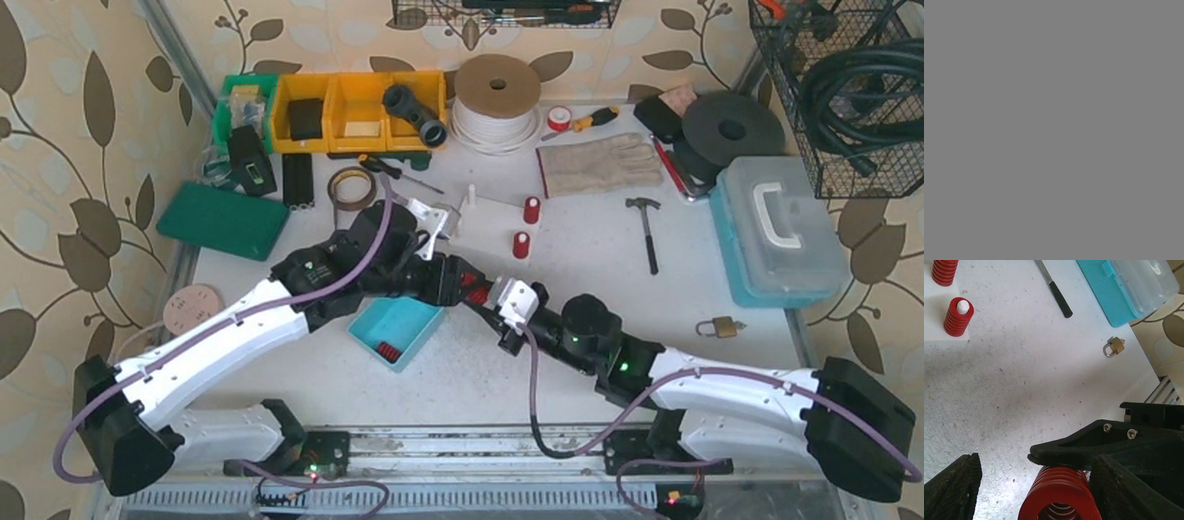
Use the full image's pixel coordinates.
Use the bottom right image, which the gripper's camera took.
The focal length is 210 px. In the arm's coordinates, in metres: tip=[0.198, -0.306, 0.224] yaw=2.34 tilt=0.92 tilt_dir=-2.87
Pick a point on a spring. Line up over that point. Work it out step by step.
Spring: pixel (1059, 498)
Going straight down, the gripper lands at: (949, 465)
Offset right in the picture ≈ 0.007 m
Offset up in the picture ≈ -0.013 m
Picture right, in the arm's axes = (cos(yaw), sin(yaw)) = (cos(2.34), sin(2.34)) = (-0.696, 0.718)
Picture up, in the arm's axes = (-sin(yaw), cos(yaw)) = (-0.718, -0.696)
Move = offset right * picture right + offset up * picture up = 0.007 * (-0.696, 0.718) + (-0.013) * (-0.718, -0.696) = (0.004, 0.014) m
Goal = tip + move = (0.198, -0.306) + (0.004, 0.014) = (0.202, -0.292) m
Distance to move = sqrt(0.004^2 + 0.014^2) = 0.015 m
Lined up to begin with (within 0.02 m)? 0.015 < 0.02, so yes
